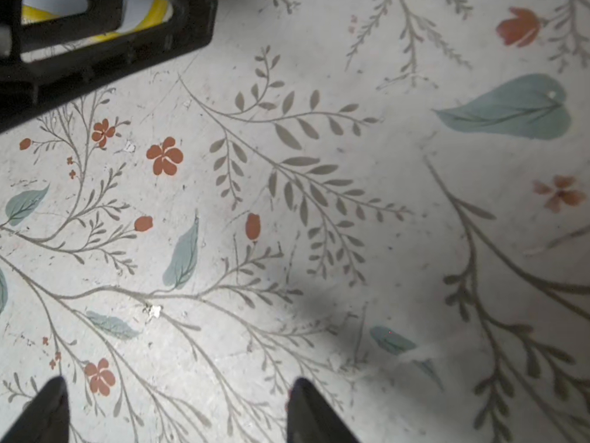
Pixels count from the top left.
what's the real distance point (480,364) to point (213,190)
101 millimeters
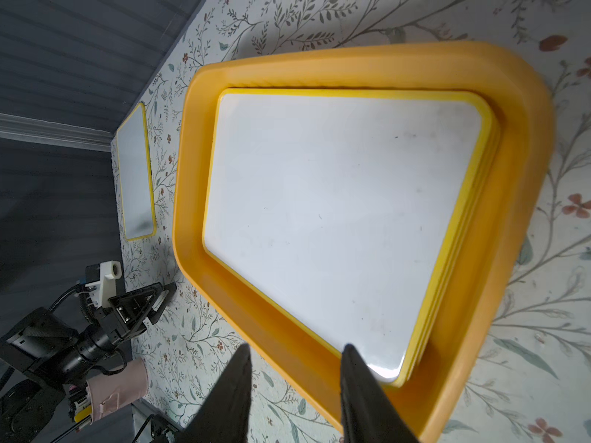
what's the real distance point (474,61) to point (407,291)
136 millimeters
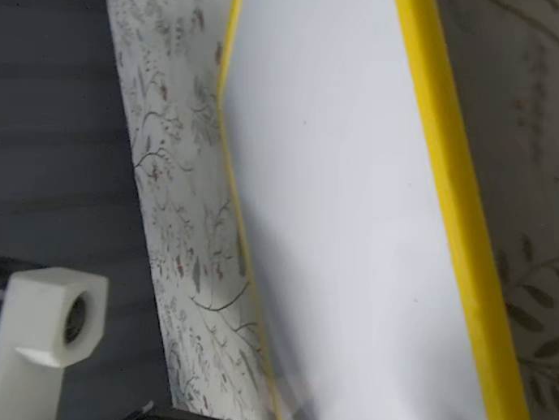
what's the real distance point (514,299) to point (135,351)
584 millimeters
